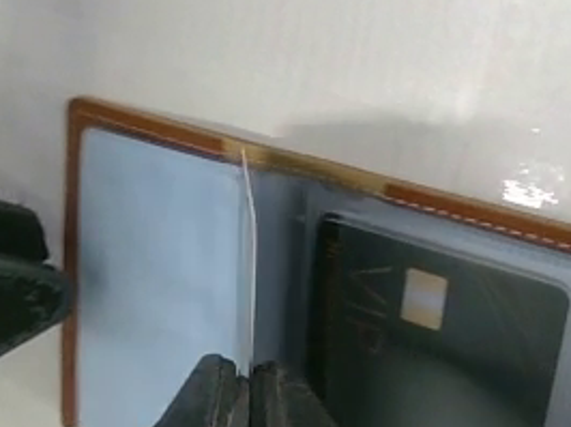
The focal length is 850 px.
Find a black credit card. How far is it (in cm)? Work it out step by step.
Location: (434, 344)
Opposite edges: (307, 342), (550, 396)
Apparent size = sqrt((550 - 307)^2 + (396 - 342)^2) = 249 px
True size: about 5.3 cm
Depth = focal length * true size / apparent size = 850 * 5.3 / 249 = 18.1 cm
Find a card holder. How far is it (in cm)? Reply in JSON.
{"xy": [488, 333], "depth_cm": 16.1}
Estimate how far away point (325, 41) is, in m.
0.17
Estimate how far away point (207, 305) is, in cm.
20.6
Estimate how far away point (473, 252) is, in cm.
16.1
